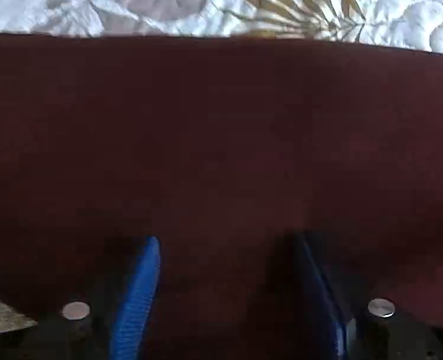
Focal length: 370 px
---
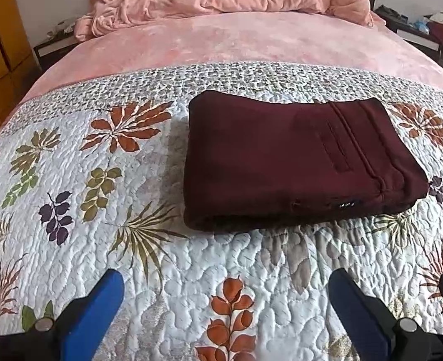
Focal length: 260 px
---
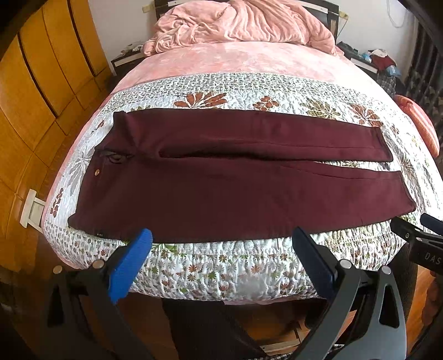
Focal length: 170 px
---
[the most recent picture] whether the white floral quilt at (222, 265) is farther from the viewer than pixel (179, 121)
nope
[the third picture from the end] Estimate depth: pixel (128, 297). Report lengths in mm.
87
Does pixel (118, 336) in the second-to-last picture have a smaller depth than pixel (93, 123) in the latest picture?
yep
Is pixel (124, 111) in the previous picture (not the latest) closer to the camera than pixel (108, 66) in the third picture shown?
yep
